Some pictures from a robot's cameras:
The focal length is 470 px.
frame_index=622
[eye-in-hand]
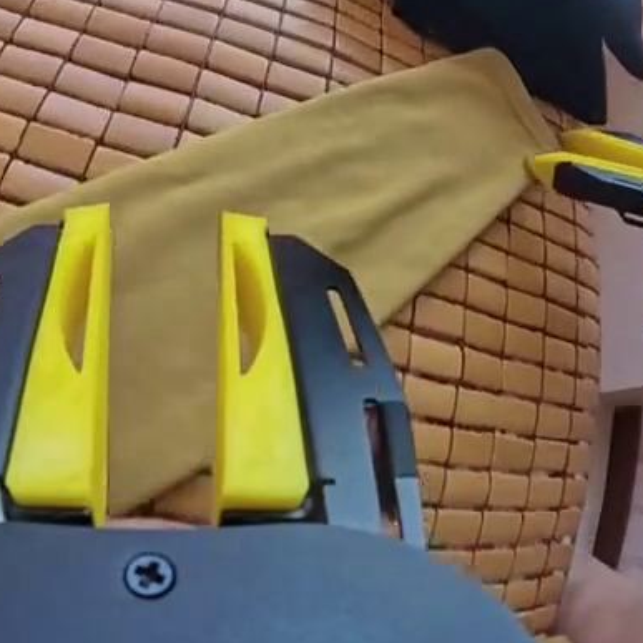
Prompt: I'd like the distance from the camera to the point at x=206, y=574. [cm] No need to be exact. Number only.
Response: 5

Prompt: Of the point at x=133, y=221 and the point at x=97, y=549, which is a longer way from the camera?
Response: point at x=133, y=221

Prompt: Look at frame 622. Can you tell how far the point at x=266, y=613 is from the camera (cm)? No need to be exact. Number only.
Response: 5

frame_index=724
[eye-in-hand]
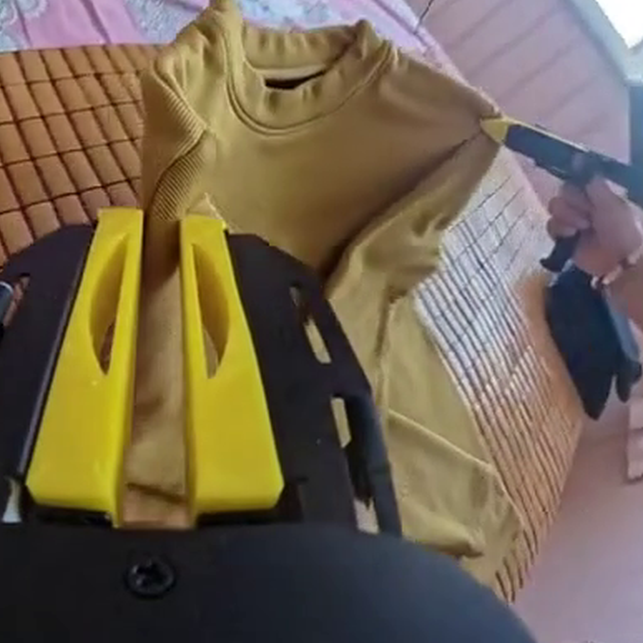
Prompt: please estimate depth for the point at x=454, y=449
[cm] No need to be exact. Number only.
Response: 53

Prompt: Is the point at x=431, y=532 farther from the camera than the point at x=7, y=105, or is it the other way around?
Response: point at x=431, y=532

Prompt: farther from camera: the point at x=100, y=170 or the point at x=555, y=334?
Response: point at x=555, y=334

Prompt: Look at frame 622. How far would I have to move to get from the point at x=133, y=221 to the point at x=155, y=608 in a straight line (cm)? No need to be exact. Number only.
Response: 16

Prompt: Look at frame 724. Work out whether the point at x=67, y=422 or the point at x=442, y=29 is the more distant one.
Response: point at x=442, y=29

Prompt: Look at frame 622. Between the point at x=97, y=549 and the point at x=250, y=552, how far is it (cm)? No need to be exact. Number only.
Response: 2

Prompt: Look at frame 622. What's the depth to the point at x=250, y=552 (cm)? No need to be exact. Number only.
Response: 6

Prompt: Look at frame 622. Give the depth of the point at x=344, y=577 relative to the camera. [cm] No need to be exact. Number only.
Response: 6

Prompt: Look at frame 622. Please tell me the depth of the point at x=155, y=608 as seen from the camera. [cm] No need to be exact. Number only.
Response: 5

